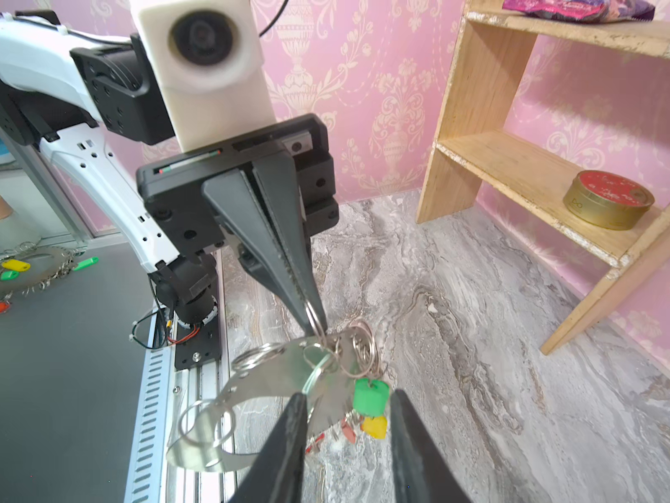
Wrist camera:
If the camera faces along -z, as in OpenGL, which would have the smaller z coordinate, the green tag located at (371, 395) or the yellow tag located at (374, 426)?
the yellow tag
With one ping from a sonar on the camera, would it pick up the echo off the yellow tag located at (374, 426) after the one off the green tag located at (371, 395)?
yes
